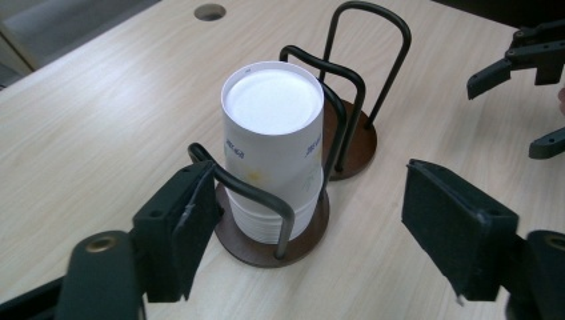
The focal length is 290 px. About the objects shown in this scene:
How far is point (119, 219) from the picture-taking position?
262 mm

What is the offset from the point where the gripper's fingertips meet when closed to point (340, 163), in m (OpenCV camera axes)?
(0.044, -0.005, 0.158)

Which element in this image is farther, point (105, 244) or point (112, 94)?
point (112, 94)

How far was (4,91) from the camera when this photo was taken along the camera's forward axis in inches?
13.51

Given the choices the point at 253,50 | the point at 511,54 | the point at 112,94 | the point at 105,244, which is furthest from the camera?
the point at 253,50

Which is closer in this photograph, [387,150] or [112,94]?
[387,150]

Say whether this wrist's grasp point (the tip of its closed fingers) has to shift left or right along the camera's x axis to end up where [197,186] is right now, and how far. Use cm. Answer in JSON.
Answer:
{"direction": "left", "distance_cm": 3.5}

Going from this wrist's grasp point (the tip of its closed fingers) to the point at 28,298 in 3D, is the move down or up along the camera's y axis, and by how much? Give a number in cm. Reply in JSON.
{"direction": "down", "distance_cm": 1.9}

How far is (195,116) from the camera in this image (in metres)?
0.330

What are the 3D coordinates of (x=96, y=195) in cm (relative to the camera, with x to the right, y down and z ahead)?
(-17.8, 3.3, 27.4)

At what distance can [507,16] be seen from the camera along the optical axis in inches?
19.78

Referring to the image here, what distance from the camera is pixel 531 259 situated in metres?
0.059

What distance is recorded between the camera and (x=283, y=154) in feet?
0.484

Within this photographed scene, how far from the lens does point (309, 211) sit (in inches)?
8.85

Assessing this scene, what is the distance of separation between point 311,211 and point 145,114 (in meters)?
0.226

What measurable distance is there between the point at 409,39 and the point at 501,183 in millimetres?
185

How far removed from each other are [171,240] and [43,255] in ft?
0.844

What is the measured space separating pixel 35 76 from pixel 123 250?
0.423 meters

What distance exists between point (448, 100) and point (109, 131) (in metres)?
0.399

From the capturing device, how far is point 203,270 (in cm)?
24.0

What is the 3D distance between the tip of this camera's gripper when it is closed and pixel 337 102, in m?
0.079

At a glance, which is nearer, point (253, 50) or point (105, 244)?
point (105, 244)

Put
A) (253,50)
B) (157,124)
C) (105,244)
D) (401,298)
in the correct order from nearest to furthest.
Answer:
1. (105,244)
2. (401,298)
3. (157,124)
4. (253,50)

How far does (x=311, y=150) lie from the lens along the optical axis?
0.528ft

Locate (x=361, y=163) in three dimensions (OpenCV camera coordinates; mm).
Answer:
(79, 3, 290)

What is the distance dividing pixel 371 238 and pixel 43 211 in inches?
11.84

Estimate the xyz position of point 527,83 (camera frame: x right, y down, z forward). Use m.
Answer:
(0.321, -0.101, 0.377)
